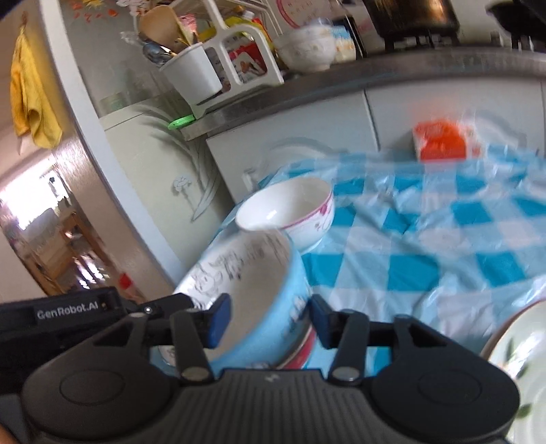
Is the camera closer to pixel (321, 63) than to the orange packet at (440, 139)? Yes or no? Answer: No.
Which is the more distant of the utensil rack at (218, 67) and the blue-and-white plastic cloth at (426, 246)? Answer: utensil rack
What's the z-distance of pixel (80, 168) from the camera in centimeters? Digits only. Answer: 43.4
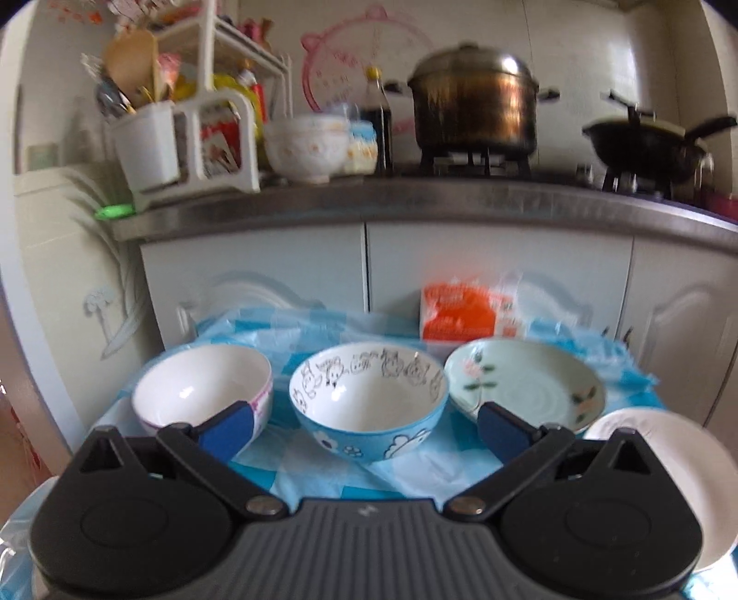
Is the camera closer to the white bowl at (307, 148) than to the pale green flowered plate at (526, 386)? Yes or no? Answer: No.
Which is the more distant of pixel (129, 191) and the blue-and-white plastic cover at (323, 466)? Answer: pixel (129, 191)
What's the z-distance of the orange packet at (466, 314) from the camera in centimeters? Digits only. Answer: 38.1
